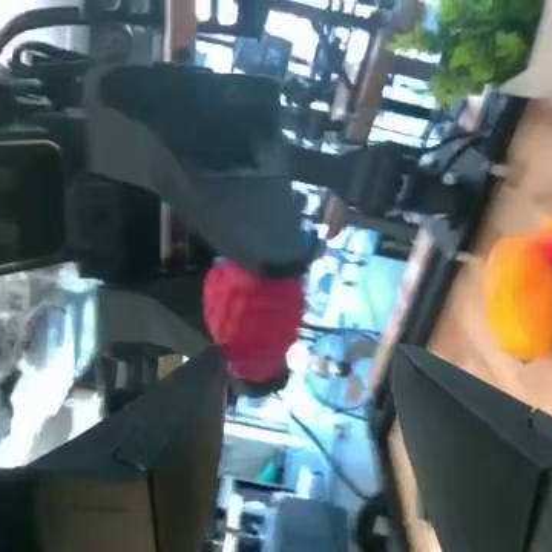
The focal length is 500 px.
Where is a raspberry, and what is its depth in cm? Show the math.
Location: (252, 313)
Edges: (202, 313), (297, 334)
Size in pixels = sqrt((297 - 202)^2 + (334 - 313)^2) = 97 px
Real size ≈ 2.1 cm
Depth = focal length * real size / size in pixels = 500 * 2.1 / 97 = 10.8 cm
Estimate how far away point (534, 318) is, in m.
0.37
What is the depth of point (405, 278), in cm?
80.8
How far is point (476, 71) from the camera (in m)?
0.40
